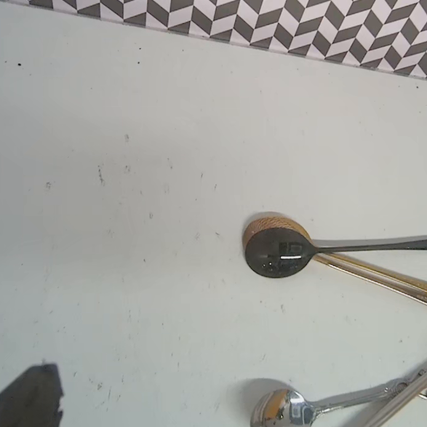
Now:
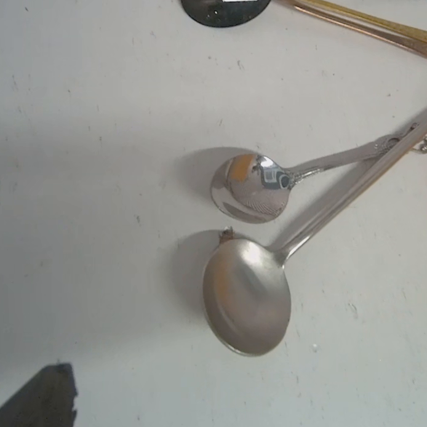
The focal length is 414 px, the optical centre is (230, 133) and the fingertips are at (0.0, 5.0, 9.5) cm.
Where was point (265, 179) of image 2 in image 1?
[292, 415]
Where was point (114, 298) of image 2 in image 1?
out of view
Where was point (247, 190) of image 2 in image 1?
[278, 425]
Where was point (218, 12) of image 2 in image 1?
[270, 265]
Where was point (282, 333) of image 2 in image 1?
out of view
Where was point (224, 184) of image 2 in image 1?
[261, 423]
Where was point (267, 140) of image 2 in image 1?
[298, 375]
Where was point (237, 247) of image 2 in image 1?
out of view
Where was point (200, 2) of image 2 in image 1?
[259, 257]
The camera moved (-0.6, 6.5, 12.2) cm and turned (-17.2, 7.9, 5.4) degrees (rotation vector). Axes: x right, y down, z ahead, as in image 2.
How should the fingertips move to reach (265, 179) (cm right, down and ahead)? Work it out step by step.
Match in image 1: (292, 415)
Lens distortion: small, but non-square pixels can throw off triangulation
Depth: about 21.7 cm
Right of the camera = (x - centre x) * depth / focal length = (265 - 230) * 21.7 / 414 = 1.8 cm
Down from the camera = (y - centre y) * depth / focal length = (179 - 133) * 21.7 / 414 = 2.4 cm
From the fingertips = (right, down, depth) - fingertips = (1.8, 2.4, 21.7) - (0.0, 5.0, 9.5) = (1.8, -2.6, 12.2) cm
Between the fingers? no
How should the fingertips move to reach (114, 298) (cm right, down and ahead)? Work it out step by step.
Match in image 1: out of view, so can't triangulate
Depth: about 19.1 cm
Right of the camera: about -5.4 cm
Down from the camera: about 7.1 cm
From the fingertips = (right, down, depth) - fingertips = (-5.4, 7.1, 19.1) - (0.0, 5.0, 9.5) = (-5.4, 2.1, 9.6) cm
Between the fingers? no
